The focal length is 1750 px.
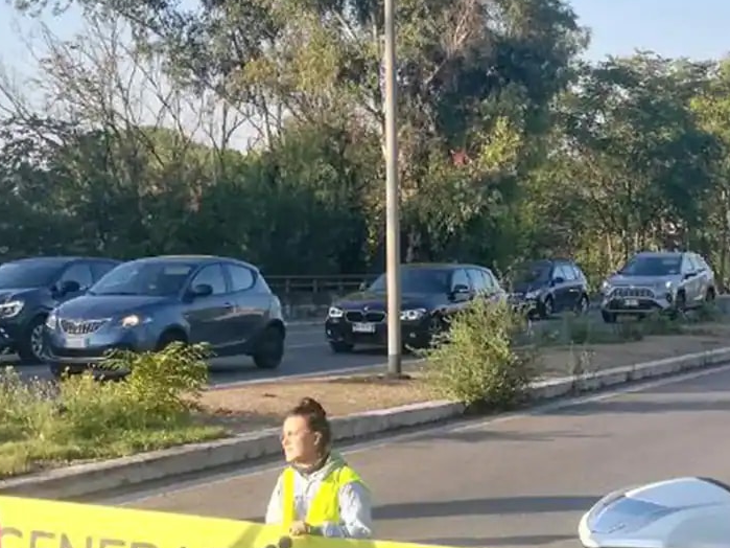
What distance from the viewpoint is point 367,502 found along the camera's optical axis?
8.01 m

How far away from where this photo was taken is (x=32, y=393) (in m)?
16.1

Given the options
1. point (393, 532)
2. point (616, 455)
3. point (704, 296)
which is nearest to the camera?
point (393, 532)

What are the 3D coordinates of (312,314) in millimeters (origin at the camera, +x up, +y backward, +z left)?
(-1017, -44008, 1291)

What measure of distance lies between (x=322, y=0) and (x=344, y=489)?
3922 centimetres

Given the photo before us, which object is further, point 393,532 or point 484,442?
point 484,442

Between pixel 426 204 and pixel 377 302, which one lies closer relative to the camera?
pixel 377 302

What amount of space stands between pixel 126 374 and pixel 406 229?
30.0m

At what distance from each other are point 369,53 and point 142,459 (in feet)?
106

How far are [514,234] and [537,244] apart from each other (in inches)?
265

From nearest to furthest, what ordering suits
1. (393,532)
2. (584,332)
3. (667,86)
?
(393,532)
(584,332)
(667,86)

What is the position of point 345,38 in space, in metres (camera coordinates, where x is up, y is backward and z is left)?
(6.03, -45.82, 0.48)

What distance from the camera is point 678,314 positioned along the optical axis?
3684 cm

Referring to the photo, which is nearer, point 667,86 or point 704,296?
point 704,296

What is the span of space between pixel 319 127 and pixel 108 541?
38427 mm

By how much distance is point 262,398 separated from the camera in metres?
18.5

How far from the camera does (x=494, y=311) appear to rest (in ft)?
66.0

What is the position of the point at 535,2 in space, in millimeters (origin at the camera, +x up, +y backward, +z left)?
(6901, -45243, -4374)

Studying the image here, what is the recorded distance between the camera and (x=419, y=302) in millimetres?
29949

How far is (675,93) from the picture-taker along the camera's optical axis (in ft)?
191

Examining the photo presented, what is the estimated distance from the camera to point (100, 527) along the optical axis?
8.52 m

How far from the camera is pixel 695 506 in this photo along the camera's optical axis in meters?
4.22

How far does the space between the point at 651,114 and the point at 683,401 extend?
3567 cm
